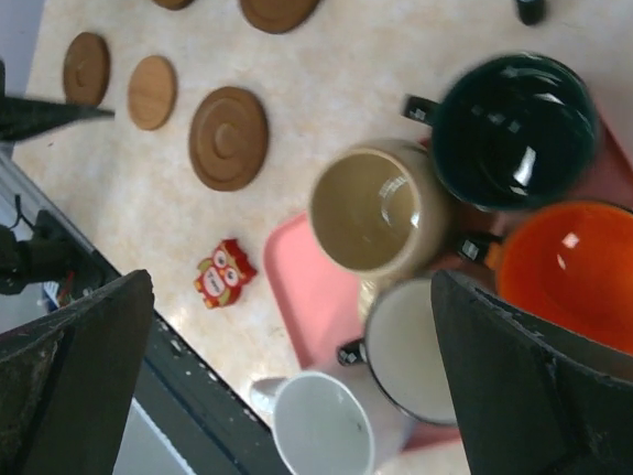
Prompt: The beige cup near (x=380, y=198) closer than 100 millimetres to the fingertips? Answer yes or no.
Response: No.

Prompt: My fingers vs the orange cup near (x=590, y=268): how far apart, left to right? Say it as you would aloud.
Response: One hundred eighty-nine millimetres right.

Prompt: How should I move, left or right, to get my gripper in line with the dark green cup near (x=515, y=138)?
Response: Right.

Prompt: does the gripper need to shift left to line up with the white mug near (x=340, y=430)
Answer yes or no.
Response: No.

